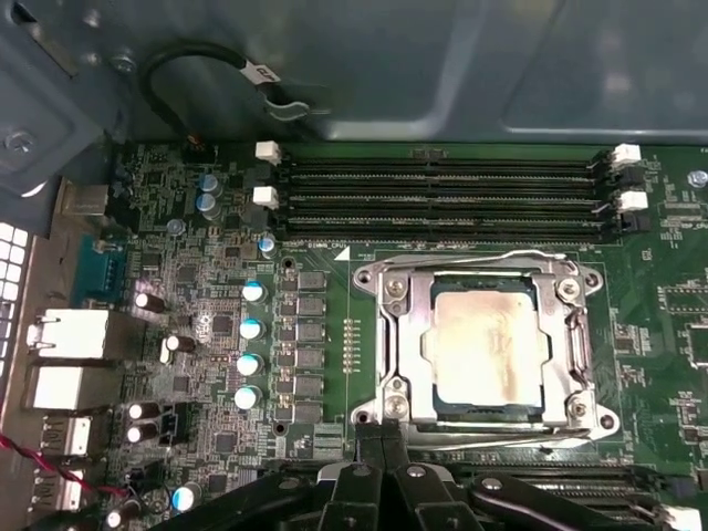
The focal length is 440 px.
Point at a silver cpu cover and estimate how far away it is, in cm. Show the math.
Location: (482, 342)
Opposite edges: (376, 351), (589, 347)
Size in pixels = √((589 − 376)² + (351 − 347)²) = 213 px
True size ≈ 8.3 cm
Depth = focal length × true size ÷ size in pixels = 440 × 8.3 ÷ 213 = 17.1 cm
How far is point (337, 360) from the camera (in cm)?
17.5
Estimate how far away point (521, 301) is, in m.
0.17
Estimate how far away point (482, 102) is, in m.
0.17
